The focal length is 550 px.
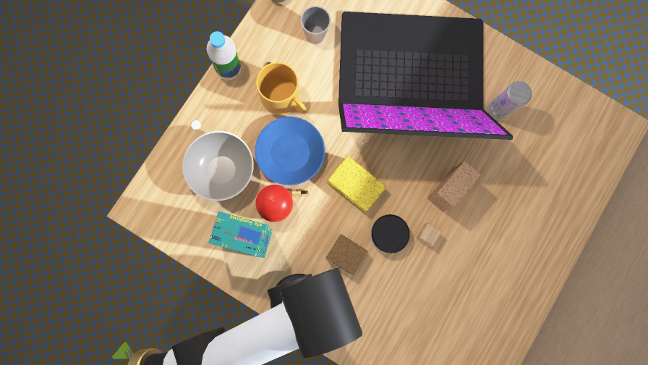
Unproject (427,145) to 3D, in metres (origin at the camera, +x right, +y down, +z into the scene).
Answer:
(0.238, -0.086, 1.262)

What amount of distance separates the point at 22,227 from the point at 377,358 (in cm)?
153.3

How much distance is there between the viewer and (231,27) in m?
2.193

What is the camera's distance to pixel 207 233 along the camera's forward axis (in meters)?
1.215

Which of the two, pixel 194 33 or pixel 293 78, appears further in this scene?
pixel 194 33

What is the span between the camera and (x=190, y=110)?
125.5 cm

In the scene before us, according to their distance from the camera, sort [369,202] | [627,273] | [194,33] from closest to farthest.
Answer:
[627,273] → [369,202] → [194,33]

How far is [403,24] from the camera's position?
1291mm

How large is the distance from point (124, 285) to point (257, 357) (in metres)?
1.376

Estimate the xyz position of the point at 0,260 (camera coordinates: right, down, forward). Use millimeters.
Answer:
(-1203, 289, 2029)

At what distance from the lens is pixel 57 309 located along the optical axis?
79.11 inches

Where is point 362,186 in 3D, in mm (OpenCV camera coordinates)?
(85, 9, 1205)

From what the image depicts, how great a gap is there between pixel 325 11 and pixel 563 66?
4.565 feet

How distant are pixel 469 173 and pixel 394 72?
0.300 m

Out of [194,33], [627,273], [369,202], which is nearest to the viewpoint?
[627,273]

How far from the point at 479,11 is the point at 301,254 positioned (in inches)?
59.28

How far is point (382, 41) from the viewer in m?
1.283

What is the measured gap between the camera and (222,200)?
3.841 ft

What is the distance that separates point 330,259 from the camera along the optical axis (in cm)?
117.6

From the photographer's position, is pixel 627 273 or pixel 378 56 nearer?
pixel 627 273

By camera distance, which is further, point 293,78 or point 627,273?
point 293,78

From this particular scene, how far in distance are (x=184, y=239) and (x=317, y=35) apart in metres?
0.541

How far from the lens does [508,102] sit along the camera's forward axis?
1160mm
